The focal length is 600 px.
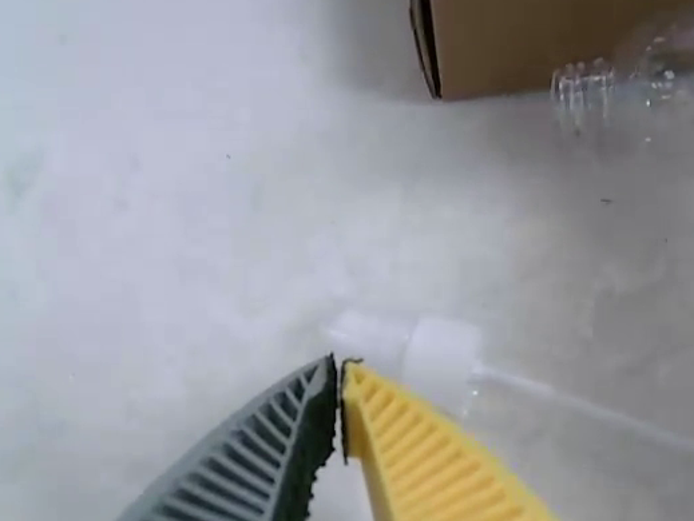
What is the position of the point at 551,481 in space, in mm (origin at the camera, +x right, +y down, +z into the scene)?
(49, 53, 141)

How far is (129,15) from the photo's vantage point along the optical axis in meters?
0.259

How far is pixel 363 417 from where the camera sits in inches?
4.58

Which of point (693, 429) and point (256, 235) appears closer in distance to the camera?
point (693, 429)

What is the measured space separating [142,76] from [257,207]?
83mm

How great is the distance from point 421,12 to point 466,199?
0.055 meters

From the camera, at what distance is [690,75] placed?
18.5cm

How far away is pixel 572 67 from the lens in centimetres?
18.8

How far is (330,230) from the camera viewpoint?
188 mm

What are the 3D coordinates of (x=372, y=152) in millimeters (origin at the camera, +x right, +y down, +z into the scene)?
(8, -35, 198)

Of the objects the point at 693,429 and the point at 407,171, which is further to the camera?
the point at 407,171

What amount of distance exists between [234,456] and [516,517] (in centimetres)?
4.8

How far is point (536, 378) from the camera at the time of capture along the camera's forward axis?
0.501 feet

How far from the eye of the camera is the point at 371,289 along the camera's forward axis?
17.5cm

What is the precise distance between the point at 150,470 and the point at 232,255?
6.6 centimetres

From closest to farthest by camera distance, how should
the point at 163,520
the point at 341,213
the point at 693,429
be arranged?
the point at 163,520
the point at 693,429
the point at 341,213

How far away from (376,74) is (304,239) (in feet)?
0.225

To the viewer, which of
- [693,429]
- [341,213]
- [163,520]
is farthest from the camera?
[341,213]

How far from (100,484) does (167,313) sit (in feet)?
0.166

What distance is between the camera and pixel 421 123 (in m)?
0.199

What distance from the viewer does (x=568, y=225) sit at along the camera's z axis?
171 millimetres

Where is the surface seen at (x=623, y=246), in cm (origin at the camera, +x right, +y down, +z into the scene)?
(7.7, -0.4, 16.5)
